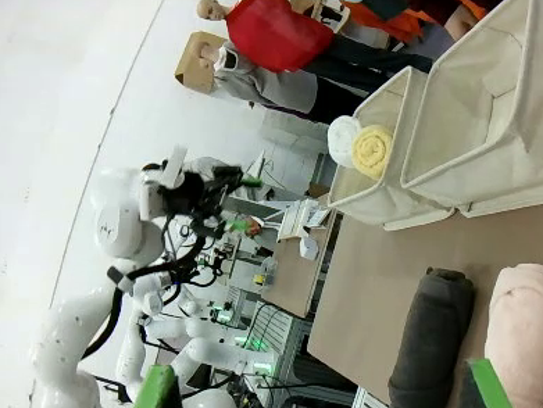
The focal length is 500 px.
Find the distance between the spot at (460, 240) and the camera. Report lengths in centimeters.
About 71.9cm from the camera.
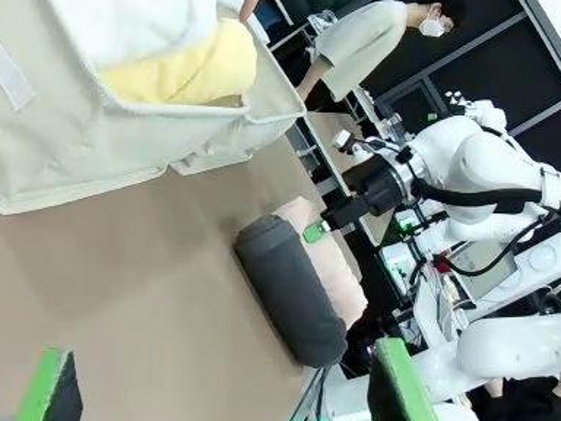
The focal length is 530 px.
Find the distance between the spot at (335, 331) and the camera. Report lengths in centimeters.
About 65.3cm from the camera.
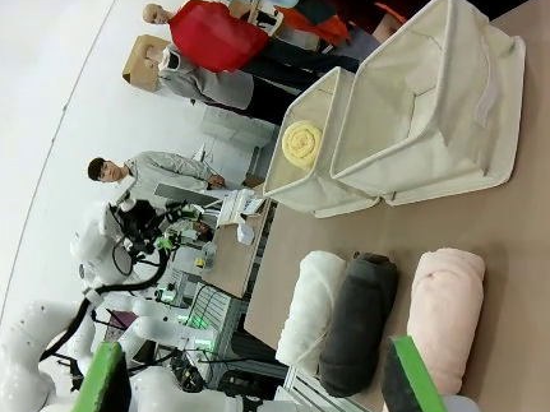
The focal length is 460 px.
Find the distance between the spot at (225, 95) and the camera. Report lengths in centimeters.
About 355.4cm from the camera.
